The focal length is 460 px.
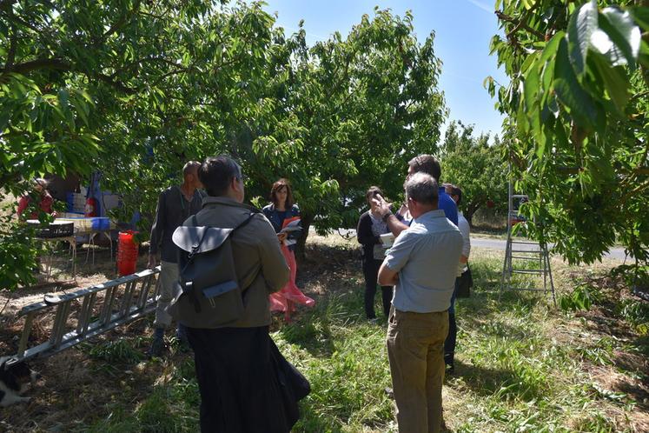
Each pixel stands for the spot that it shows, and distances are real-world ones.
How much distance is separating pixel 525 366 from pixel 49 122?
15.2ft

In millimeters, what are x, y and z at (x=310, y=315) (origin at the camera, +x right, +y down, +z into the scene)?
(-194, 1376, 6430)

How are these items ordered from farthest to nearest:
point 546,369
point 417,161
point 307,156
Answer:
point 307,156, point 546,369, point 417,161

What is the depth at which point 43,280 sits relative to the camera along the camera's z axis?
7.90 metres

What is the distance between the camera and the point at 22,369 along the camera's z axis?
385 cm

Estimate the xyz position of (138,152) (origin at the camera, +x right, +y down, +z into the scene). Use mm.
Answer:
(-2011, -691, 4984)

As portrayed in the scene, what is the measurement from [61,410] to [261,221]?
2.61 m

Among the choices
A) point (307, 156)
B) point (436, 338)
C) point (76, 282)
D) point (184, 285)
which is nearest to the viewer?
point (184, 285)

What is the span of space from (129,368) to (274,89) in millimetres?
6507

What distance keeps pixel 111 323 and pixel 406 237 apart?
385 cm

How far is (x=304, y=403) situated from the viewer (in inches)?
155

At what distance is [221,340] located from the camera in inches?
95.9

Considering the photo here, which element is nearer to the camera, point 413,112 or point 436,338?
point 436,338

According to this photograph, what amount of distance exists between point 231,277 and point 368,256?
373 centimetres

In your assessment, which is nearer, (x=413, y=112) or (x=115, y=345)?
(x=115, y=345)

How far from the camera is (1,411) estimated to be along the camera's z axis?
11.9ft

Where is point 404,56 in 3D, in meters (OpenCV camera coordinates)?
(1.85, -3.71, 10.66)

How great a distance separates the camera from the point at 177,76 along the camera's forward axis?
5.37m

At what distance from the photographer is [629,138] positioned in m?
3.53

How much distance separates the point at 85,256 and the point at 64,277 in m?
2.34

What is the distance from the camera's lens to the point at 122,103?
4973 mm

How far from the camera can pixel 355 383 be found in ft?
13.8

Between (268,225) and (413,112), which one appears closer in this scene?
(268,225)
